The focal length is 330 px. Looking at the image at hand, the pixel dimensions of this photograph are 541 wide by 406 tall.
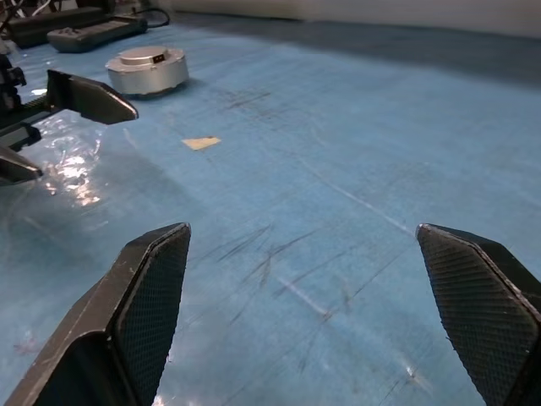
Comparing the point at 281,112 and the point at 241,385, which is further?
the point at 281,112

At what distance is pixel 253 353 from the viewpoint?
0.137 meters

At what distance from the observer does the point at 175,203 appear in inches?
8.57

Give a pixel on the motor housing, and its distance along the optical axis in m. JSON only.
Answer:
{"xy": [147, 69], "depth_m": 0.358}

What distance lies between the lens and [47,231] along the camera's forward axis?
20.8 centimetres

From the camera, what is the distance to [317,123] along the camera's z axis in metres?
0.286

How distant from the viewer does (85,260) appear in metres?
0.185

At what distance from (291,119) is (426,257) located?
0.720ft

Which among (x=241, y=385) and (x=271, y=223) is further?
(x=271, y=223)

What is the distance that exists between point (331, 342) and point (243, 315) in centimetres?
4.1

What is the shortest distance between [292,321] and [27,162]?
0.581 feet

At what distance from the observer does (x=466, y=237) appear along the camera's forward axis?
83mm

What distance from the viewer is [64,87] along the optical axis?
0.225 metres

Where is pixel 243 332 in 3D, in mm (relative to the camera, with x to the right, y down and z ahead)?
(-11, 57, 144)

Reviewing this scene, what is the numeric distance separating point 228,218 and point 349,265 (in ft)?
0.252

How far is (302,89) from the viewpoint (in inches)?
13.80

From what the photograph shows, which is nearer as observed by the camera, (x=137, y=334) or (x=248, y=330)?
(x=137, y=334)

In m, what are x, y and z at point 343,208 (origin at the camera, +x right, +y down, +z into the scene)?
(0.045, 0.003, 0.200)

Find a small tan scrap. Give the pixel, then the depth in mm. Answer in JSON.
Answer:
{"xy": [201, 142], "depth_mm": 278}
